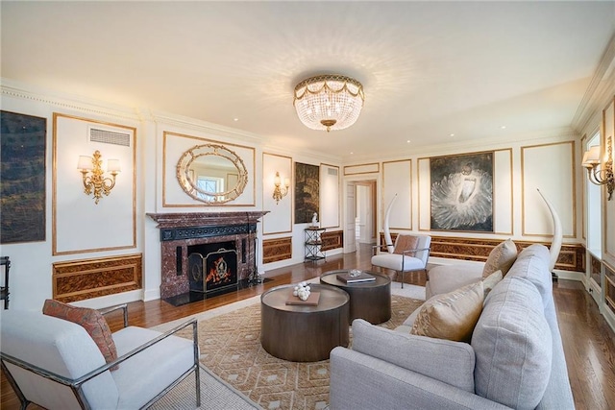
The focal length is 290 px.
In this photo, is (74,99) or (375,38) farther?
(74,99)

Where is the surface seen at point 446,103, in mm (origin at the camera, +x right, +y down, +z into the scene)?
(1834, -1346, 3816)

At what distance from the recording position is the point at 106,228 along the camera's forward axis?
387 centimetres

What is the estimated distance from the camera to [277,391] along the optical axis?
2.07 m

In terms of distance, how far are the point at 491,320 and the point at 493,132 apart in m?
5.33

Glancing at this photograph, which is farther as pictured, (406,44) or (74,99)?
(74,99)

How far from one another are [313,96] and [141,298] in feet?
11.9

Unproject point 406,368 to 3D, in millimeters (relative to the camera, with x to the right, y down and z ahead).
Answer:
(423, 694, 1228)

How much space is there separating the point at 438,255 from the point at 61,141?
688cm

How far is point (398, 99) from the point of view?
3670mm

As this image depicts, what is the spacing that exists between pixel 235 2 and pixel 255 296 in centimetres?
360

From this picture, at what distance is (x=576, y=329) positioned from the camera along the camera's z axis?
3.08m

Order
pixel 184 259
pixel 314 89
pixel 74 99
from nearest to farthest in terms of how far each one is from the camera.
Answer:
pixel 314 89, pixel 74 99, pixel 184 259

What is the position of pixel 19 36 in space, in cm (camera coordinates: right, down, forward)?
(-234, -138, 235)

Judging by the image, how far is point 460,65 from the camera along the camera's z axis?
2822mm

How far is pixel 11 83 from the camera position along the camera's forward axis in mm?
3170

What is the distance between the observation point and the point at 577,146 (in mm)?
4992

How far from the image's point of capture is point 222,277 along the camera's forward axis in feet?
15.9

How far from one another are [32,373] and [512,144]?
23.0ft

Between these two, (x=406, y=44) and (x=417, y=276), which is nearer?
(x=406, y=44)

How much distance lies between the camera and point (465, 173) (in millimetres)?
6070

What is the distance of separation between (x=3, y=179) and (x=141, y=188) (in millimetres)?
1384

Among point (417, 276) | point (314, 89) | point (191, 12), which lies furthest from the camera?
point (417, 276)
